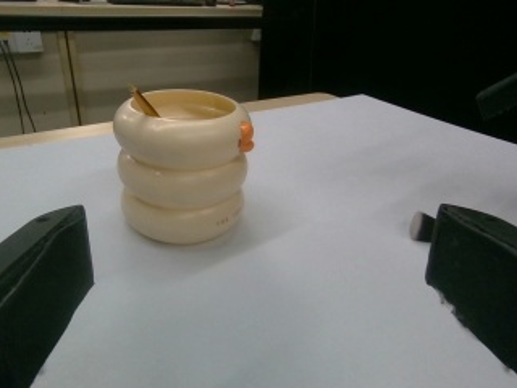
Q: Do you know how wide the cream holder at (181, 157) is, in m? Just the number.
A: 0.095
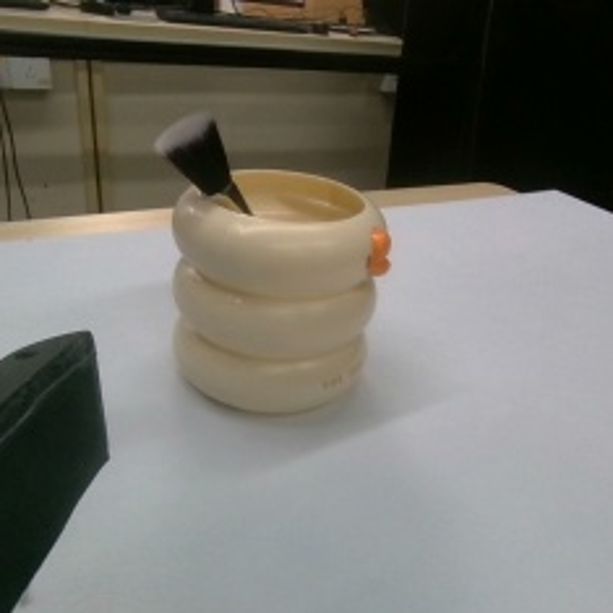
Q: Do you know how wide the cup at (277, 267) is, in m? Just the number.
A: 0.094
